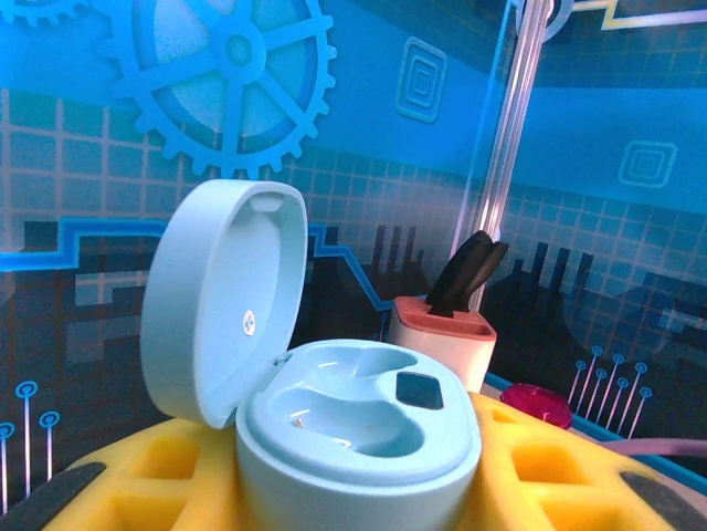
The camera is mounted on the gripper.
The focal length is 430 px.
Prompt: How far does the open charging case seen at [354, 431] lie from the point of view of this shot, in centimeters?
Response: around 7.0 cm

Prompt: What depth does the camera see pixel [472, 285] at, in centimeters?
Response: around 62.3 cm

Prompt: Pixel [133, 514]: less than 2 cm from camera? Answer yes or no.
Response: no

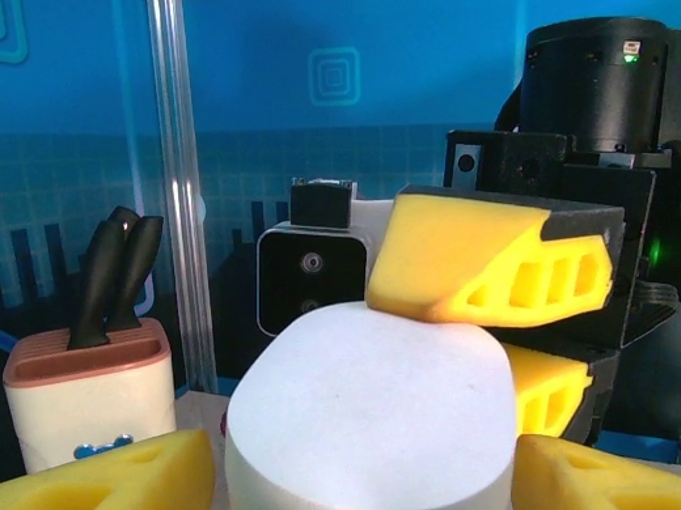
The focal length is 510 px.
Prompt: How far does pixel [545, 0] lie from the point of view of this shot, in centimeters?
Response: around 60.9 cm

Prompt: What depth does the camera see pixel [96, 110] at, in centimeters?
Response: around 68.3 cm

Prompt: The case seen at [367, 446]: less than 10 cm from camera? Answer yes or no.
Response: yes

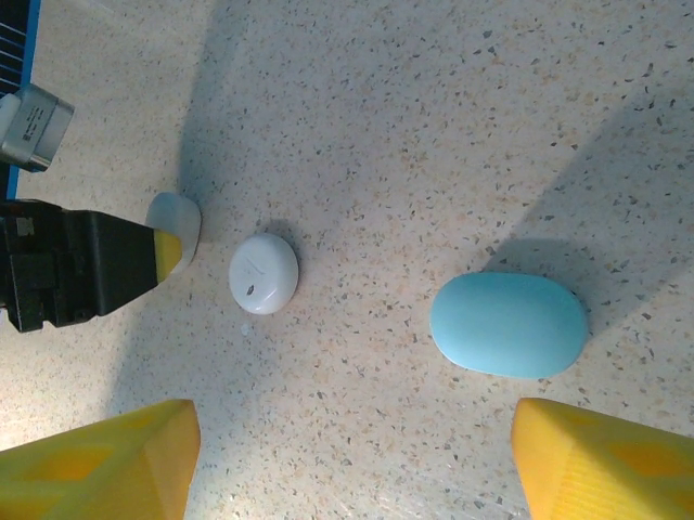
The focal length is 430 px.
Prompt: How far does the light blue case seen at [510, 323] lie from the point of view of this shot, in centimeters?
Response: around 16.2 cm

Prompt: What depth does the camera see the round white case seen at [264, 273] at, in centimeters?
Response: around 24.7 cm

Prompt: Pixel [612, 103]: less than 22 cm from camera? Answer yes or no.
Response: yes

